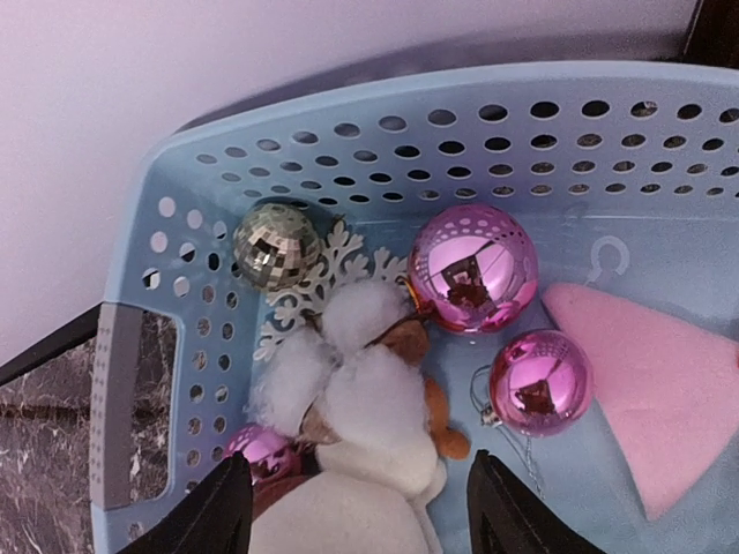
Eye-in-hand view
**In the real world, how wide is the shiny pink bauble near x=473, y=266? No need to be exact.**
44 mm.

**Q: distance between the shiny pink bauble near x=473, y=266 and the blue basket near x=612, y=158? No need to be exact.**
60 mm.

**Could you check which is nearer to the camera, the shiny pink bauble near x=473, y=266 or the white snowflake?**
The shiny pink bauble.

